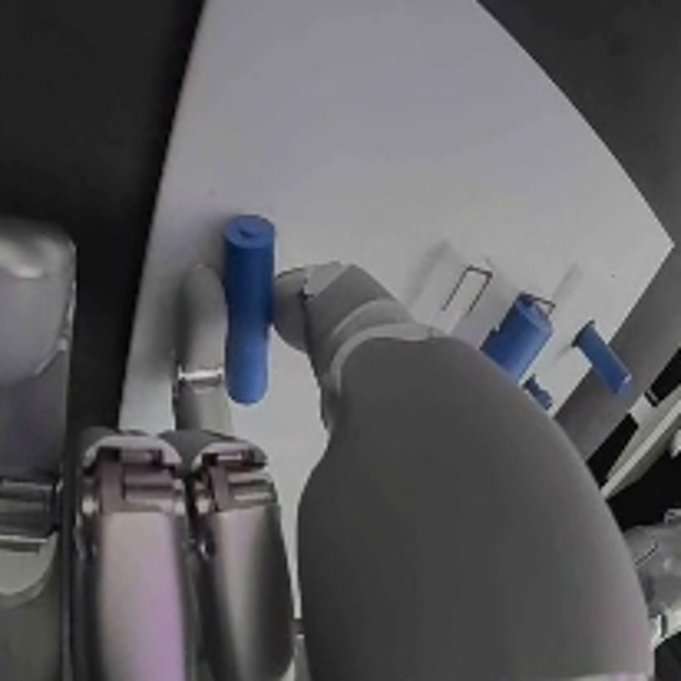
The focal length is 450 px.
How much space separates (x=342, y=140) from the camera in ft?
0.404

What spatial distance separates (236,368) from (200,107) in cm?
6.4

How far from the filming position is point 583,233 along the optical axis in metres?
0.227

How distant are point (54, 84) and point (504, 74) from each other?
135 millimetres

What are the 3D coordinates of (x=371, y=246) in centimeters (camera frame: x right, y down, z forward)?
(1.1, -2.6, 15.2)

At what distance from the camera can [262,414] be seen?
170 mm

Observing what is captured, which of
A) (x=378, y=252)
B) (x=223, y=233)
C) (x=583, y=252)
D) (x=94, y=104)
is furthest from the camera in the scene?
(x=583, y=252)

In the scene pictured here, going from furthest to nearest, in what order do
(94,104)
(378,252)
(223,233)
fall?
(378,252)
(223,233)
(94,104)

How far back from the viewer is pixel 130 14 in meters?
0.084

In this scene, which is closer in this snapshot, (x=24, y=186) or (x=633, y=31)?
(x=24, y=186)

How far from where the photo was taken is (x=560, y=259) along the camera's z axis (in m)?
0.227

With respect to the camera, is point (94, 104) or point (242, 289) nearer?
point (94, 104)

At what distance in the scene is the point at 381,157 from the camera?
0.133 m

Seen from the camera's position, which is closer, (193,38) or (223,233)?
(193,38)

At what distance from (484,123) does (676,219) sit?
0.289 meters

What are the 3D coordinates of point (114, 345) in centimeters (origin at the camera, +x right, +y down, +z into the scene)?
(-7.0, 0.0, 12.6)

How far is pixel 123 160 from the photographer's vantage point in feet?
0.331

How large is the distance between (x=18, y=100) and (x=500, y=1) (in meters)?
0.140

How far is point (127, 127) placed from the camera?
97 millimetres

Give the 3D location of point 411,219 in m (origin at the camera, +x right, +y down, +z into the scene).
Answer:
(0.025, -0.034, 0.155)

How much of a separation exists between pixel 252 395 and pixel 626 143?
0.224m

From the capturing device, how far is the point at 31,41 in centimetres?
7.4

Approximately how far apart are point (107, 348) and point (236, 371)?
4.1 centimetres
